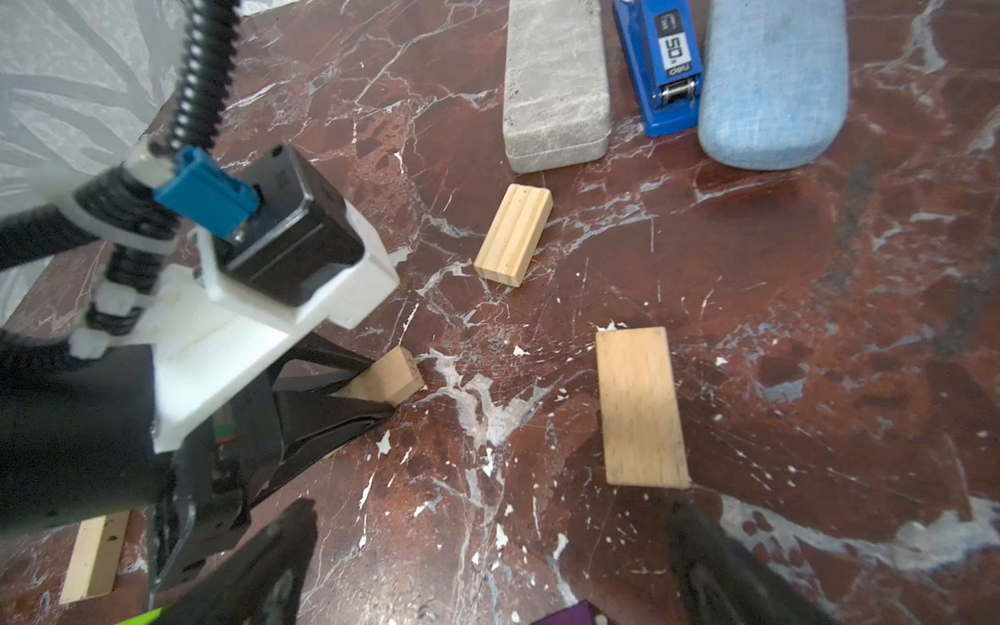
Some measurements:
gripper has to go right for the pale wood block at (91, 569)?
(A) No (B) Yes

(A) No

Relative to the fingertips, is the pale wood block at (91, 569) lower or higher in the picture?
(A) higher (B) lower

(B) lower

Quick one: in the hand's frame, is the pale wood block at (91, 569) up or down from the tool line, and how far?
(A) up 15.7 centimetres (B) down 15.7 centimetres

(B) down 15.7 centimetres

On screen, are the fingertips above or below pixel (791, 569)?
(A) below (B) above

(B) above

